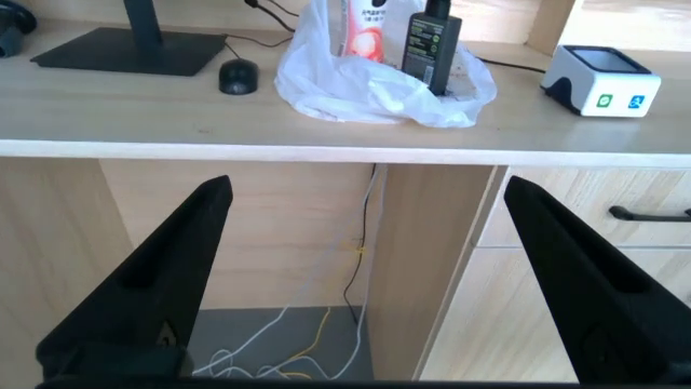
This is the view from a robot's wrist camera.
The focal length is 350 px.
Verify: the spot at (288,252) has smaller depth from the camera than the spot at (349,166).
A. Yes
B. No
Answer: B
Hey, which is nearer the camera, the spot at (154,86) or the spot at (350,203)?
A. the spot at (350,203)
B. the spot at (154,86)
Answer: B
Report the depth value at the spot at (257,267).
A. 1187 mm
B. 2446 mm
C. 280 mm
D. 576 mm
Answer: A
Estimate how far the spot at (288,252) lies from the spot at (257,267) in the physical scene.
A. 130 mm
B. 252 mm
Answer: A
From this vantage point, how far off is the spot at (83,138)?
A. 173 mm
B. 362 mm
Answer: B
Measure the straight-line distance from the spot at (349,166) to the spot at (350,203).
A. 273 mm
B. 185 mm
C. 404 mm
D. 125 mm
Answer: D
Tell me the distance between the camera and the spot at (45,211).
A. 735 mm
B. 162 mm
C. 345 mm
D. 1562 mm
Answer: A
